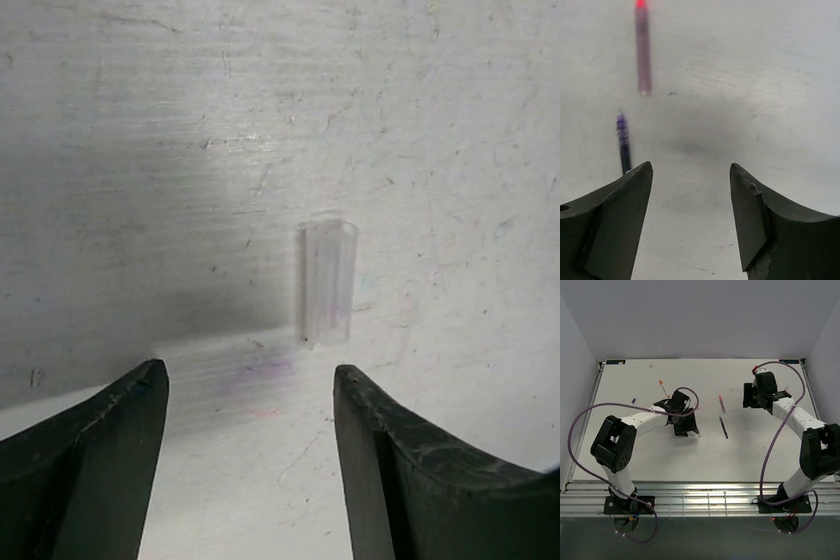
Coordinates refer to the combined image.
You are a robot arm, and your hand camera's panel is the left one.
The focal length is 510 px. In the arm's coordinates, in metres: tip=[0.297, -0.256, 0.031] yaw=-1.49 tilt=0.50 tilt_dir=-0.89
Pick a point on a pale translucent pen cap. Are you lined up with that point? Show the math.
Pale translucent pen cap: at (327, 281)
Spot straight below the gripper: (229, 345)
Error right in the image ≈ 0.033 m
Error up in the image ≈ 0.017 m
Image right, in the arm's axes = (cos(yaw), sin(yaw)) = (cos(-1.49), sin(-1.49)) = (0.081, -0.997)
Image up, in the arm's axes = (-sin(yaw), cos(yaw)) = (0.997, 0.081)
Move = error right · image right + error up · image up = 0.033 · (0.081, -0.997) + 0.017 · (0.997, 0.081) = (0.020, -0.032) m
Goal = tip + move = (0.297, -0.256) + (0.020, -0.032) = (0.317, -0.288) m
Length of the move = √(0.020² + (-0.032)²) = 0.038 m
Lined up (within 0.02 m)? 0.038 ≥ 0.02, so no
